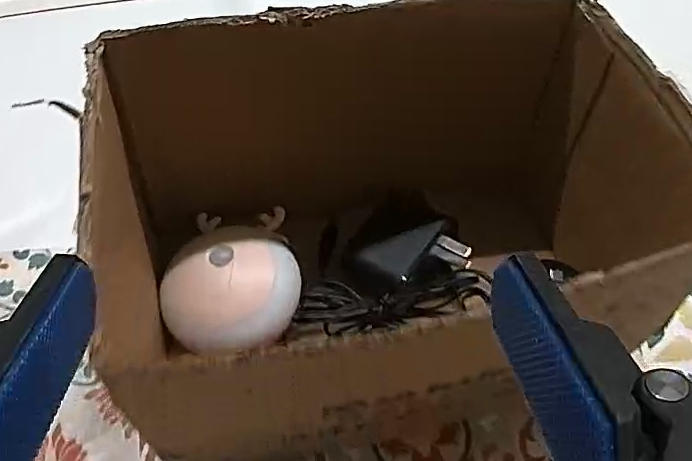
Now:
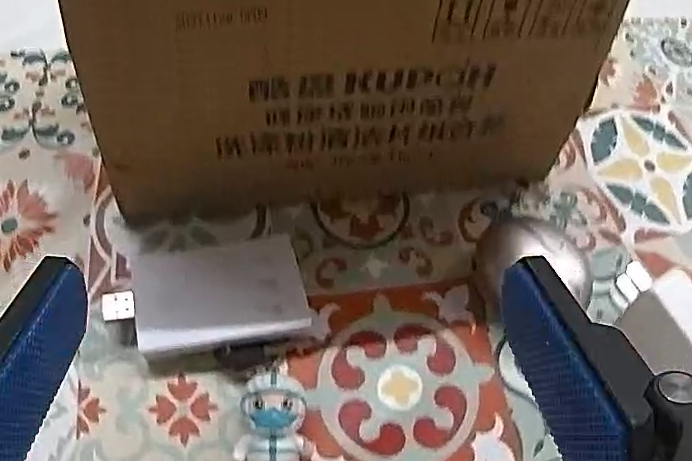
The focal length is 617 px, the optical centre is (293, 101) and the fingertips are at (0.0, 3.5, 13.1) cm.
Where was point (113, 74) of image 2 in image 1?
[164, 415]
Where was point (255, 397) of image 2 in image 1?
out of view
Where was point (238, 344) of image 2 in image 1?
out of view
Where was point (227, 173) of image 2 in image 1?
[284, 438]
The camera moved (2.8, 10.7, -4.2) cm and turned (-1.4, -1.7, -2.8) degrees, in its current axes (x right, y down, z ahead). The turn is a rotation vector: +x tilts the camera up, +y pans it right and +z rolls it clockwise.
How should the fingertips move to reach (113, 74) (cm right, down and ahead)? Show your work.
Same point in image 1: (164, 415)
Lens distortion: too large to triangulate
Depth by eye: about 22.3 cm
Right of the camera: about -6.7 cm
Down from the camera: about -1.0 cm
Offset = (right, down, depth) - fingertips = (-6.7, -1.0, 22.3) - (0.0, 3.5, 13.1) = (-6.7, -4.5, 9.2) cm
Would the fingertips close on that exact spot? no
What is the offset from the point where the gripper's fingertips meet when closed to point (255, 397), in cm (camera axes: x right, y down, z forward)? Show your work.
Same point in image 1: out of view, so can't triangulate
Depth by eye: about 21.4 cm
Right of the camera: about -1.5 cm
Down from the camera: about 11.2 cm
Offset = (right, down, depth) - fingertips = (-1.5, 11.2, 21.4) - (0.0, 3.5, 13.1) = (-1.5, 7.7, 8.3) cm
Would the fingertips close on that exact spot? no
